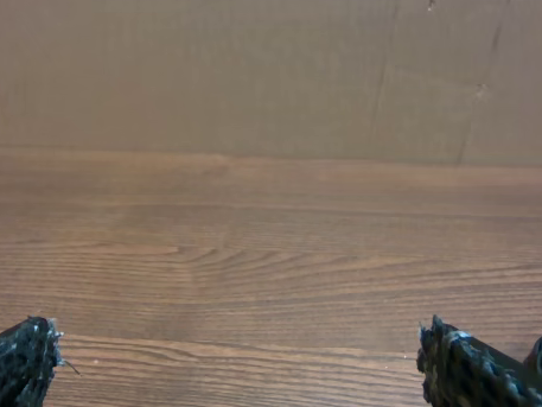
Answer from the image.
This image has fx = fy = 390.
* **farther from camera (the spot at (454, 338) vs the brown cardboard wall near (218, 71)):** brown cardboard wall near (218, 71)
